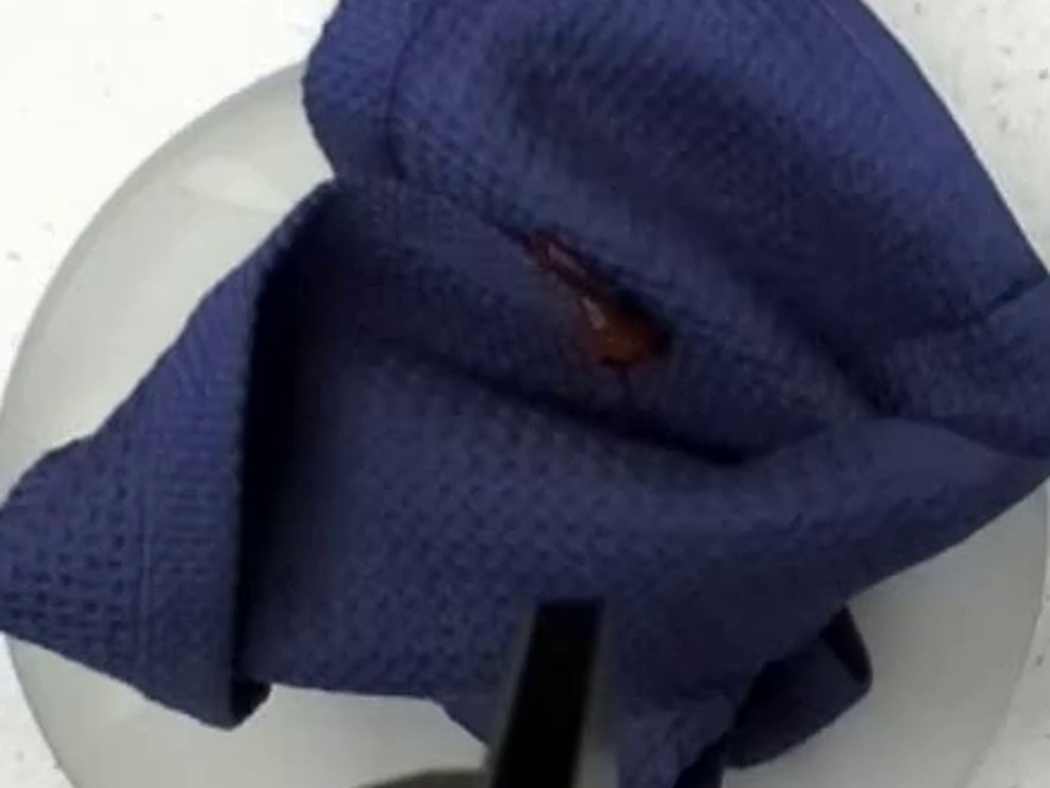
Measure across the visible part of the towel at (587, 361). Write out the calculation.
Real size ≈ 16.2 cm
Endpoints: (304, 689), (879, 24)
Apparent size = √((879 − 304)² + (689 − 24)²) = 879 px
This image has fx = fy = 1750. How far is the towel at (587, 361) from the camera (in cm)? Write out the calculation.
Distance from the camera = focal length × real size ÷ apparent size = 1750 × 16.2 ÷ 879 = 32.3 cm
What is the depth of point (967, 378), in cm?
34.0
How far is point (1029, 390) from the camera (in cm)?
34.1
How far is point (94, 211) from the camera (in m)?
0.377
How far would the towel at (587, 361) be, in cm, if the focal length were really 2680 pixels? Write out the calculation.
Distance from the camera = focal length × real size ÷ apparent size = 2680 × 16.2 ÷ 879 = 49.4 cm
